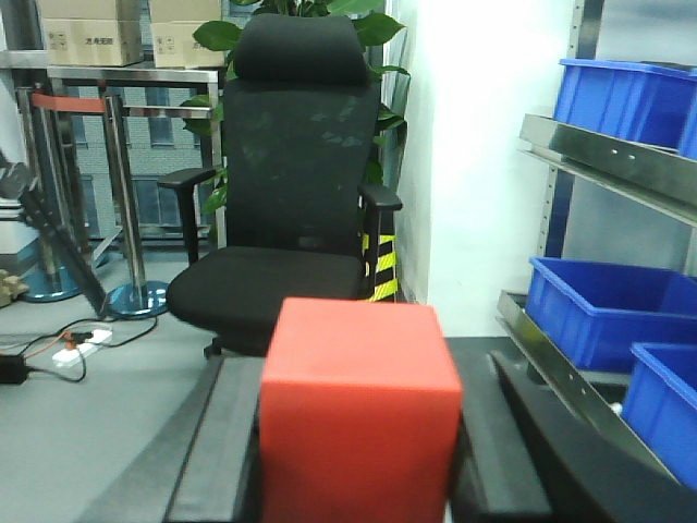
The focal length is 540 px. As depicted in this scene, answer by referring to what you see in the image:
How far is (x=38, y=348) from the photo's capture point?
1968mm

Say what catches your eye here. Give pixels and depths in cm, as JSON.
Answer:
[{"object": "magnetic block", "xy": [353, 403], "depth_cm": 8.2}]

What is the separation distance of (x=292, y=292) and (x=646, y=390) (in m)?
0.82

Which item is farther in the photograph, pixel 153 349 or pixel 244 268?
pixel 153 349

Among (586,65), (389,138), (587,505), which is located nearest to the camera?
(587,505)

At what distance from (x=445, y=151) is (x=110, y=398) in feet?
4.30

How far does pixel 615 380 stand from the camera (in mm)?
1245

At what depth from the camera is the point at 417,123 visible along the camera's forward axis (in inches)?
75.22

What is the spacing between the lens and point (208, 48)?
197.7 cm

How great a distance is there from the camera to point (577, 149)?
1.26 m

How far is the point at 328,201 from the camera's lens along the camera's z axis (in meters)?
1.71

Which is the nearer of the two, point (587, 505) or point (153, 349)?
point (587, 505)

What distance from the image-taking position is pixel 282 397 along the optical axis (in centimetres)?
8.1

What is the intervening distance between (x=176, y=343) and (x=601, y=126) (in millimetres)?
1597

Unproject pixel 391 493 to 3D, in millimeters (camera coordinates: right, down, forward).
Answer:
(7, 40, 86)

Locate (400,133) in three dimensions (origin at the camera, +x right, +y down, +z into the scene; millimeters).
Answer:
(203, -443, 2185)

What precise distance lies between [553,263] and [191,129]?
1.56m

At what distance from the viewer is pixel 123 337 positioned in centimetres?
207.4
